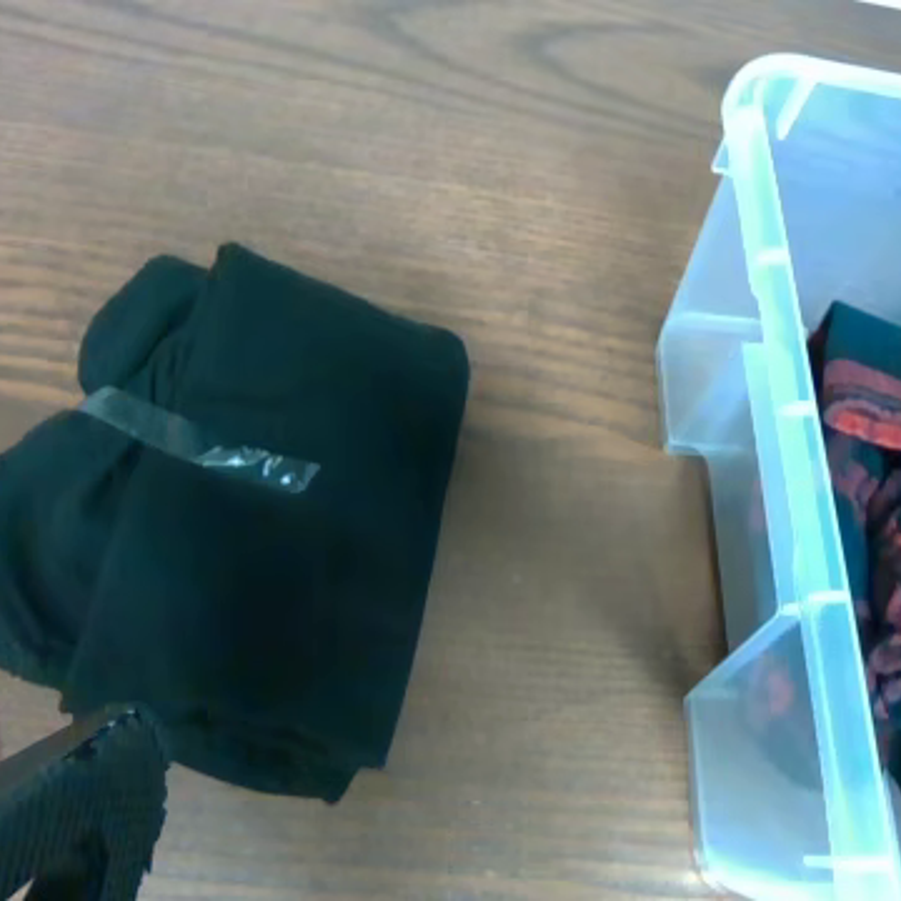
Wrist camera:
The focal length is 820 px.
How far must the end effector move forward until its tips are level with the black cloth seen at (191, 591)? Use cm. Tell me briefly.
Answer:
The black cloth seen at (191, 591): 12.9 cm.
is the gripper right of the black cloth seen at (191, 591)
Answer:
Yes.
